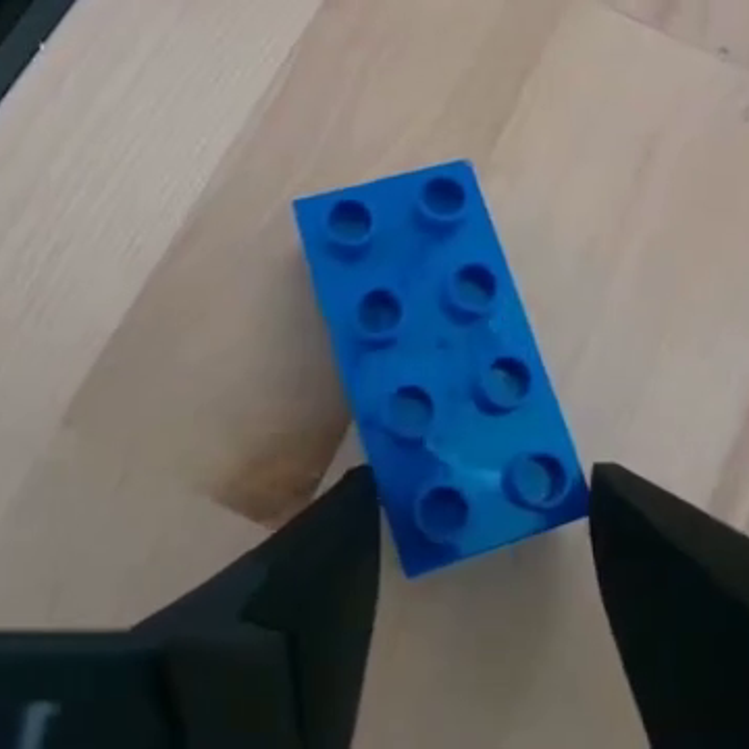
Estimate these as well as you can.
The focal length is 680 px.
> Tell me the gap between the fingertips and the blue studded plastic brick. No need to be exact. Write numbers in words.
two centimetres
